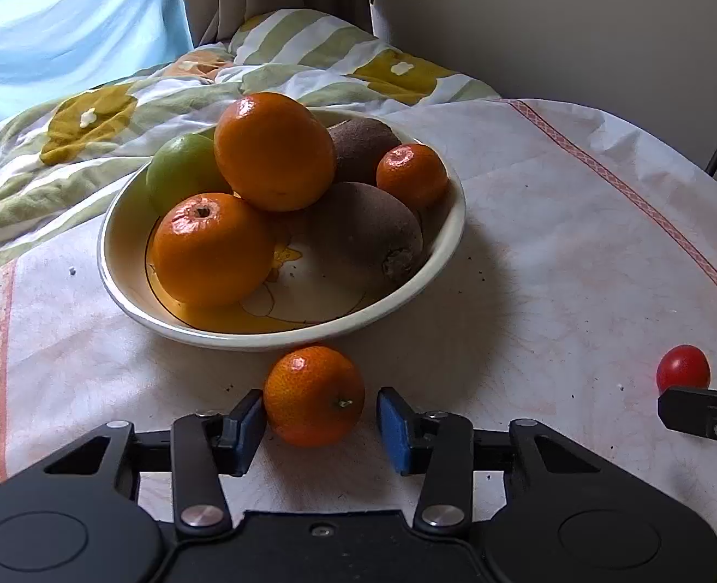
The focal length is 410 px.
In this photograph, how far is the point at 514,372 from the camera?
17.8 centimetres

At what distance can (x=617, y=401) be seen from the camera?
0.542 feet

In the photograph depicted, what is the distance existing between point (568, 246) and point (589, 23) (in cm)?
74.2

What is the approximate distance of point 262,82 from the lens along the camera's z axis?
725 millimetres

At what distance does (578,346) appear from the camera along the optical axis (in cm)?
18.6

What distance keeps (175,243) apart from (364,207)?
8.7 cm

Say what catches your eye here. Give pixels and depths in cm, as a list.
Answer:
- small mandarin (314, 395): 12.9 cm
- quilt (72, 135): 67.0 cm
- green apple (181, 173): 20.3 cm
- cream bowl (443, 255): 17.4 cm

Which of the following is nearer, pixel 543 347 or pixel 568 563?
pixel 568 563

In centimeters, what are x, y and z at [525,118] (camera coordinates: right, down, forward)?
(15.9, -16.3, 33.6)

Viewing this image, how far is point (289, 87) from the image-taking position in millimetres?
720

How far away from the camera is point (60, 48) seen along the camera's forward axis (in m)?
0.889

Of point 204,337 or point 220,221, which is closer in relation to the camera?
point 204,337

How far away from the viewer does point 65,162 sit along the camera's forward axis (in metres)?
0.638

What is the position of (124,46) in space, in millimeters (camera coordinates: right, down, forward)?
(-766, -847, 1026)

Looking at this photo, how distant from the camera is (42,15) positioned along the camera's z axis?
77.1 centimetres

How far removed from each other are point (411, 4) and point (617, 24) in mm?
682

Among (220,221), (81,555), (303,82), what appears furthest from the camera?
(303,82)

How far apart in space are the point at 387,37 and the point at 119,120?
0.958m
